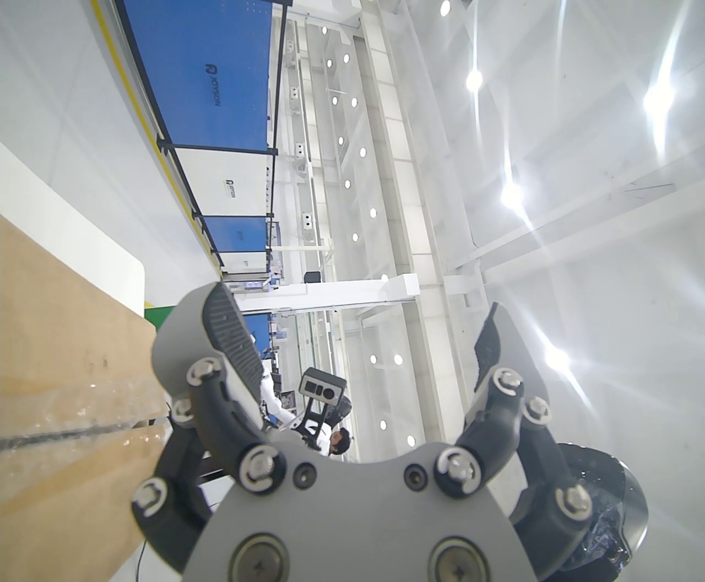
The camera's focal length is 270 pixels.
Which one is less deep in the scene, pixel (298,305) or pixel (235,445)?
pixel (235,445)
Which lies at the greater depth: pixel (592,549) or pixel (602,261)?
pixel (602,261)
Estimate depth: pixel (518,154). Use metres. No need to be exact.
4.0
